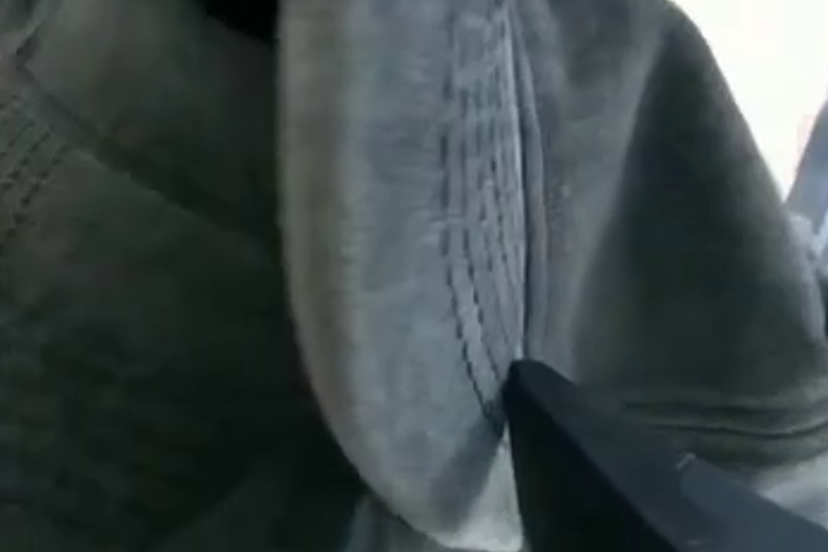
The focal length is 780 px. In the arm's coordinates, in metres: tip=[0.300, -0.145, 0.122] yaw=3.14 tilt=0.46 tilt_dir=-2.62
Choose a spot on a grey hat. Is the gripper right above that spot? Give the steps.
Grey hat: pixel (422, 362)
Going straight down, the gripper lands at: (468, 408)
Error right in the picture ≈ -0.013 m
Error up in the picture ≈ 0.011 m
Picture right, in the arm's axes = (cos(yaw), sin(yaw)) = (cos(3.14), sin(3.14)) = (-1.000, 0.002)
Picture up, in the arm's axes = (-sin(yaw), cos(yaw)) = (-0.002, -1.000)
Move = error right × picture right + error up × picture up = -0.013 × (-1.000, 0.002) + 0.011 × (-0.002, -1.000) = (0.013, -0.011) m
Goal = tip + move = (0.300, -0.145) + (0.013, -0.011) = (0.313, -0.156) m
Length of the move = √(0.013² + (-0.011)²) = 0.017 m
Lined up (within 0.02 m)? 0.017 < 0.02, so yes
